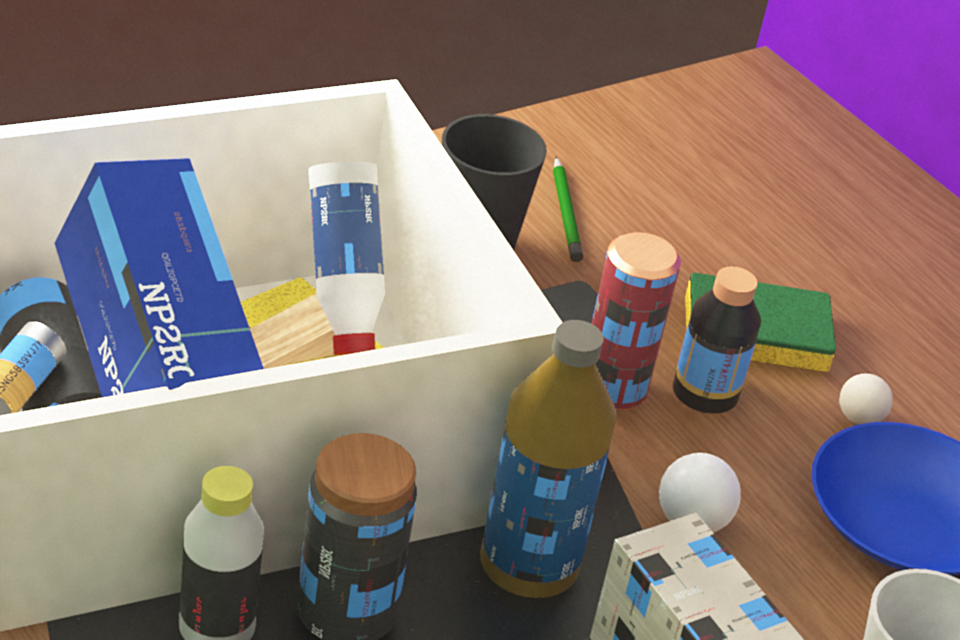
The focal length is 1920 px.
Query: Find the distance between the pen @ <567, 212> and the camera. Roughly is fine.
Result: Approx. 1.6 metres
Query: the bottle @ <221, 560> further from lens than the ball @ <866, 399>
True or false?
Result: False
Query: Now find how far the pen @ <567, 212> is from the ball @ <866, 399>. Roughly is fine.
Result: Approx. 0.3 metres
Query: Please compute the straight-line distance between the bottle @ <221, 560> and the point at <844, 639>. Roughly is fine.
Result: Approx. 0.4 metres
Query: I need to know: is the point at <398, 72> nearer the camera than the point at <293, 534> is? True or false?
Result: False
